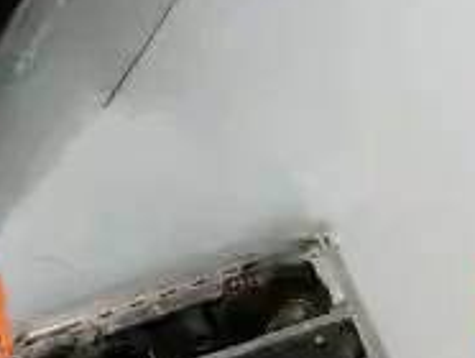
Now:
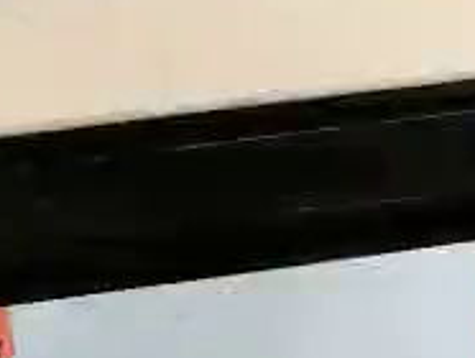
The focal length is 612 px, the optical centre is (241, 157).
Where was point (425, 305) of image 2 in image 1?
[364, 43]
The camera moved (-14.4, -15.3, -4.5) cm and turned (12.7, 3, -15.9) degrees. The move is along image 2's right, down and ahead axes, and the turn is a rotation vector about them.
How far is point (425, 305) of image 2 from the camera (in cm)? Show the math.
Match in image 1: (364, 43)
Lens distortion: small
Corrected for the turn = (364, 43) rotated by (-12.7, -3, 15.9) degrees = (338, 211)
Disparity in y = 211 − 305 = -94 px
Pixels from centre = 211 − 157 = 54 px
Depth = (focal length × move down − pixels from centre × move ahead) ÷ disparity = (612 × (-15.3) − 54 × (-4.5)) ÷ (-94) = (-9363.6 − (-243)) ÷ (-94) = -9120.6 ÷ (-94) = 97.0 cm
